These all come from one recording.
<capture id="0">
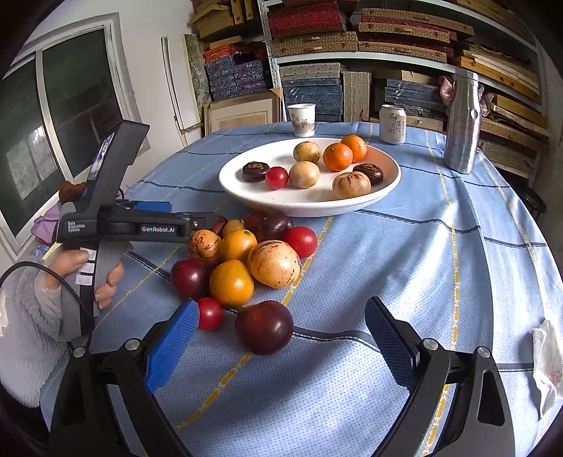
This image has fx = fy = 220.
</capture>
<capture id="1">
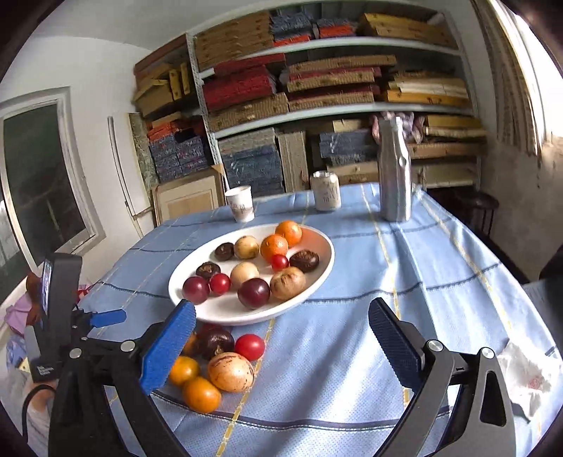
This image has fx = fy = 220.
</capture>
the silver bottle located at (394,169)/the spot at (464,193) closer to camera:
the silver bottle located at (394,169)
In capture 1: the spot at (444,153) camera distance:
0.978 m
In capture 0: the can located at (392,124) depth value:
0.390 m
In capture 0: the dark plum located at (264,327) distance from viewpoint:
0.129 m
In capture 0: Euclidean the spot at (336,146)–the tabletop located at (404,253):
0.190 m
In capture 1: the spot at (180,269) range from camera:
0.340 m
